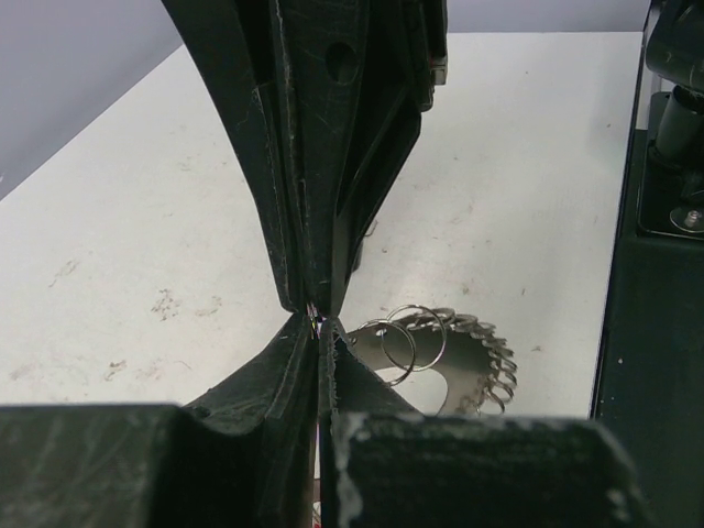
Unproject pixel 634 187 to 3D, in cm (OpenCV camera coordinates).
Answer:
(24.3, -6.6, 41.7)

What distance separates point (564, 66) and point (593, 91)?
0.203 feet

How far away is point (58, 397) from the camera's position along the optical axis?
0.38 metres

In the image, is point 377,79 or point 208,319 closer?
point 377,79

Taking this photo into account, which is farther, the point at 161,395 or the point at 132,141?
the point at 132,141

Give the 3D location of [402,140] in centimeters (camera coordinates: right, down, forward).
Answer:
(1.8, -4.4, 17.0)

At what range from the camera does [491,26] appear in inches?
27.11

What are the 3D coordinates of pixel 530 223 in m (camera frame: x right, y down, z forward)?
(0.153, -0.034, 0.413)

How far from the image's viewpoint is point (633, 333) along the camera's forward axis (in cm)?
33.0

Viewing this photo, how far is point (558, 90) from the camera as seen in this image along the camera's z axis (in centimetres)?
53.1

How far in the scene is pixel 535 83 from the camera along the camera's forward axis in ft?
1.80

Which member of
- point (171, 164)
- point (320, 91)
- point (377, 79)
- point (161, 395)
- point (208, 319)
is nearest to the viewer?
point (320, 91)

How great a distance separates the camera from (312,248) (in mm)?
142

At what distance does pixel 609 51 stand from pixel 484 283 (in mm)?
376

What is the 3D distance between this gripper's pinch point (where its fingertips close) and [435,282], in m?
0.25

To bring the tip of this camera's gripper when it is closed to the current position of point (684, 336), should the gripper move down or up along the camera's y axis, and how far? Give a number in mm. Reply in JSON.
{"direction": "down", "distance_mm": 29}

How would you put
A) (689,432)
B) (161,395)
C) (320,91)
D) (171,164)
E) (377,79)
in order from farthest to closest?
(171,164), (161,395), (689,432), (377,79), (320,91)

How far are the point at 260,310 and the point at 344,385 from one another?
12.82 inches

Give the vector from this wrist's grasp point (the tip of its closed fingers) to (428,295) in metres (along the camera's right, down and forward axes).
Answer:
(0.072, 0.006, 0.234)

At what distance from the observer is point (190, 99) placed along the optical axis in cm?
68.5

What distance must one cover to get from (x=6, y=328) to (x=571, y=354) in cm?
50.0

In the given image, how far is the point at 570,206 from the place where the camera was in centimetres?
41.7

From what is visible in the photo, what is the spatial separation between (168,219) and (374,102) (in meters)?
0.41

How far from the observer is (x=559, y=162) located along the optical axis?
1.496 ft

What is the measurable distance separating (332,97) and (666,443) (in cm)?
28.9

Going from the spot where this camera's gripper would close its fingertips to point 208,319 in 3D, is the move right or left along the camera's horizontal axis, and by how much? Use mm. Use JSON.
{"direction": "left", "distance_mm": 113}

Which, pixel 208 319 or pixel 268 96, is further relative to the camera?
pixel 208 319
